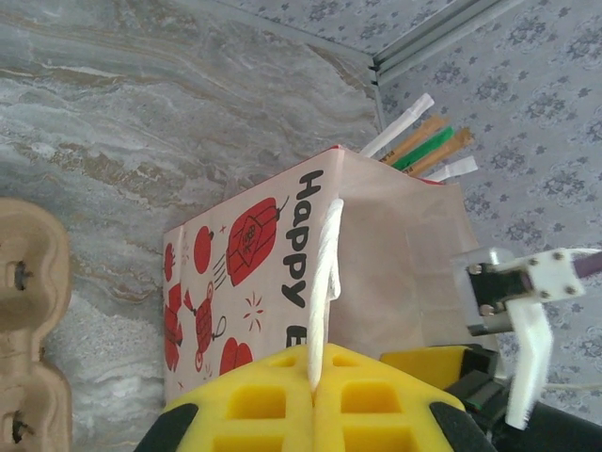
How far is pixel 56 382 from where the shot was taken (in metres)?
0.254

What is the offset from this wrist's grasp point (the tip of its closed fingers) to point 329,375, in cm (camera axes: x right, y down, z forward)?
(0.3, -0.6, -2.0)

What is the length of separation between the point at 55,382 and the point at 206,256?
13.6cm

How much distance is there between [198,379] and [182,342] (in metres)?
0.039

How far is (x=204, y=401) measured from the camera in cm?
6.4

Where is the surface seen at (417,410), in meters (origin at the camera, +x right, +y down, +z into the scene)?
(0.018, 0.030, 0.060)

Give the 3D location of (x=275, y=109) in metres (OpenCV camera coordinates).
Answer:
(-0.042, -0.159, 0.503)

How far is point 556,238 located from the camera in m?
0.527

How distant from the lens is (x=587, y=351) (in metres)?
0.506

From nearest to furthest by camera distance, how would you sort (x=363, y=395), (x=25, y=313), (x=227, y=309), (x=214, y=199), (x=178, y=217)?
(x=363, y=395)
(x=227, y=309)
(x=25, y=313)
(x=178, y=217)
(x=214, y=199)

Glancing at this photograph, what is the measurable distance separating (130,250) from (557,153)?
0.567m

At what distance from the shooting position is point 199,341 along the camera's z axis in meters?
0.261

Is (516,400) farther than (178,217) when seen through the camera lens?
No

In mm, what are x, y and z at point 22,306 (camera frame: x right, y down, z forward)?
(-215, 60, 276)

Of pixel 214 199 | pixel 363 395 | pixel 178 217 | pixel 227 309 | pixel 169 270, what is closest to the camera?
pixel 363 395

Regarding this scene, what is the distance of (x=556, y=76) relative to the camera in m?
0.512

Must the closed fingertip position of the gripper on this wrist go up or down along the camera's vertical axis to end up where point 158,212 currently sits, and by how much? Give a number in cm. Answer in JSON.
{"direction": "up", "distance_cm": 5.0}

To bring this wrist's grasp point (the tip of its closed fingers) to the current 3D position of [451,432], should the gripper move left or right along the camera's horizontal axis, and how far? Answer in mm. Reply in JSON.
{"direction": "right", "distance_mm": 20}

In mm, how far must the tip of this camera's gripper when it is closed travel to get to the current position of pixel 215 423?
38

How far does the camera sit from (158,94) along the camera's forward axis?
1.318 feet

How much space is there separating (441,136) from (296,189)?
24.8cm

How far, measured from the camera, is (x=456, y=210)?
24.4cm

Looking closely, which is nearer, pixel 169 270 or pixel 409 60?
pixel 169 270

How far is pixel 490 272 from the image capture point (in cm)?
16.8

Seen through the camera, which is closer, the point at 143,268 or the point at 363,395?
the point at 363,395

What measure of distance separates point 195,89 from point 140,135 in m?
0.092

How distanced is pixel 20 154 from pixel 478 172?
1.986 ft
